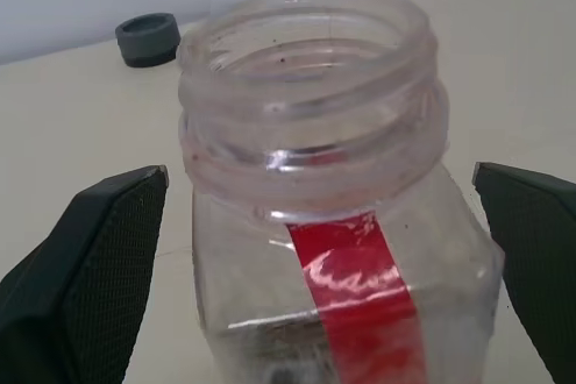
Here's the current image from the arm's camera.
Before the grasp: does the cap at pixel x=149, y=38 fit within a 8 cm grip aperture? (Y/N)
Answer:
Y
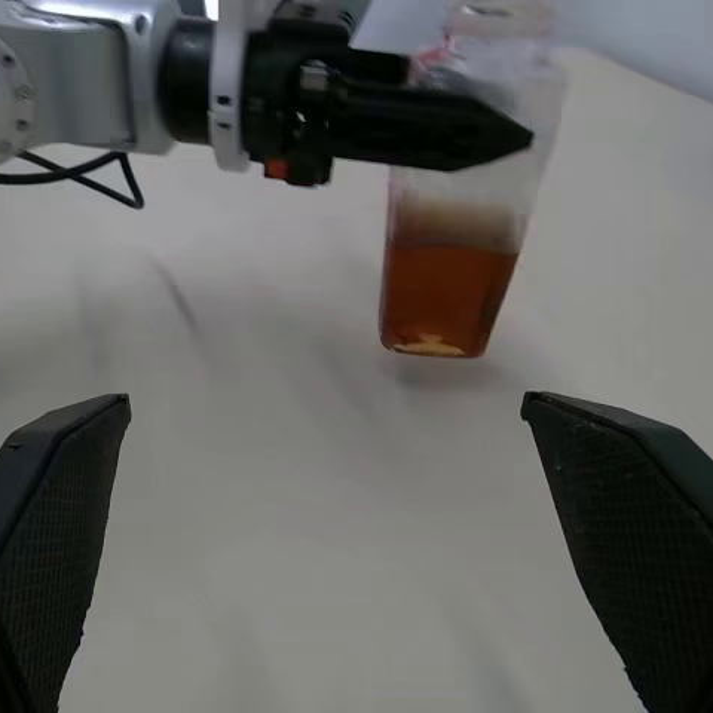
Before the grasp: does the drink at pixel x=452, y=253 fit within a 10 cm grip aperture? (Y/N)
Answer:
Y
